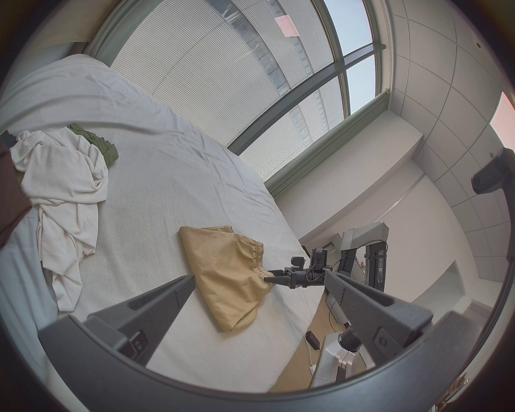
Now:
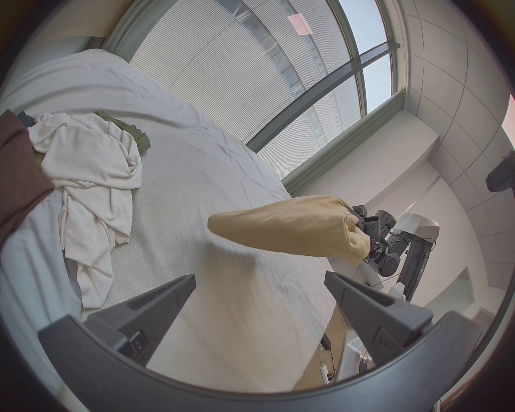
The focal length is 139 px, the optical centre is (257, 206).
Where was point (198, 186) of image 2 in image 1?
[166, 194]
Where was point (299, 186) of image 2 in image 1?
[285, 186]
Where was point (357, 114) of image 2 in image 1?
[342, 115]
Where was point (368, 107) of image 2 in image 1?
[351, 108]
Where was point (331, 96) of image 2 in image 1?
[314, 98]
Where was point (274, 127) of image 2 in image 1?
[255, 129]
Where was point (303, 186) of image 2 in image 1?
[288, 186]
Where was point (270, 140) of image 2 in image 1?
[251, 143]
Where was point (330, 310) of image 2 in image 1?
[311, 313]
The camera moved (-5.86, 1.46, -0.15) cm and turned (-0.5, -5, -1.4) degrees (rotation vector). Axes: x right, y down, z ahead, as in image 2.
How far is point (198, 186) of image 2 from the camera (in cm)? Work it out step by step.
Same point in image 1: (166, 194)
Lens distortion: too large to triangulate
Depth ≈ 37.0 cm
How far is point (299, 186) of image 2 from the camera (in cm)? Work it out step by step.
Same point in image 1: (285, 186)
Lens distortion: small
Without the rotation = (285, 186) rotated by (0.5, 5, 1.4) degrees = (298, 185)
Shift in x = 298 - 299 = -1 px, too small to triangulate
Depth ≈ 206.4 cm
